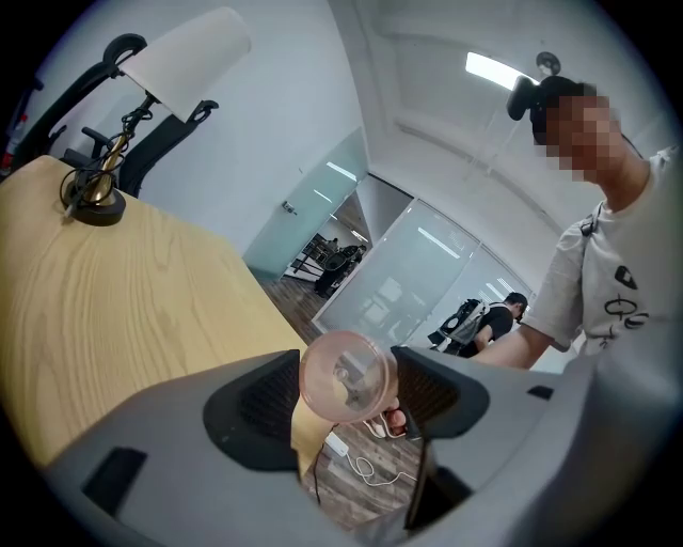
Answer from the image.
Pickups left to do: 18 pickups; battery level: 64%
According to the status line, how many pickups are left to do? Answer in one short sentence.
There are 18 pickups left to do.
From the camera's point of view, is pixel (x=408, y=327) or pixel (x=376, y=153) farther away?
pixel (x=376, y=153)
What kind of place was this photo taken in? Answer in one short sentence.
It was taken in an office.
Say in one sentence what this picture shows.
A wide-angle view past a gripper's two jaws shows a translucent pinkish cup between them, a wooden table with a lamp on the left, and people in an office with glass partitions.
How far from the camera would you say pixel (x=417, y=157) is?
approx. 7.3 feet
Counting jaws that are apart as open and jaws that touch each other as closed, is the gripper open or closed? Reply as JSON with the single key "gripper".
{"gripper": "open"}
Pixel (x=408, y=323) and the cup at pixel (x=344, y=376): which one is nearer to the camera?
the cup at pixel (x=344, y=376)
